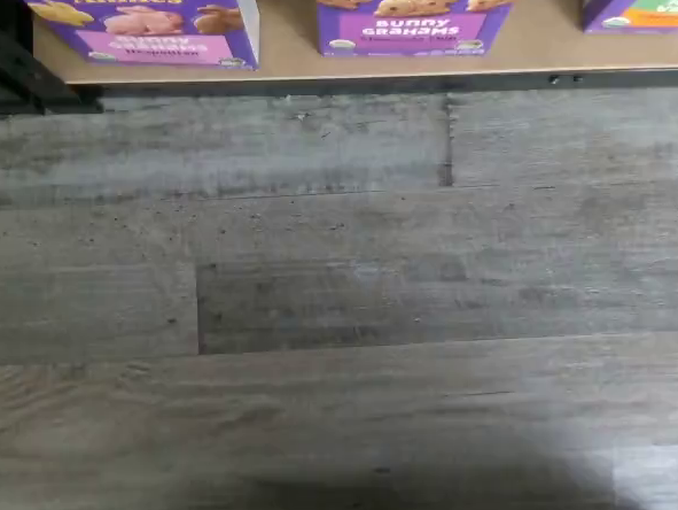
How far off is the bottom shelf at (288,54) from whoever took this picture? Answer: Approximately 58.3 centimetres.
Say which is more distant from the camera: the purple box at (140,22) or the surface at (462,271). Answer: The surface at (462,271).
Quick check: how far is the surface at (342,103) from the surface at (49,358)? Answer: Approximately 35.4 centimetres.
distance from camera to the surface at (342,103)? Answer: Approximately 65.0 centimetres.
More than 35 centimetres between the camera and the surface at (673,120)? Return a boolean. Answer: True
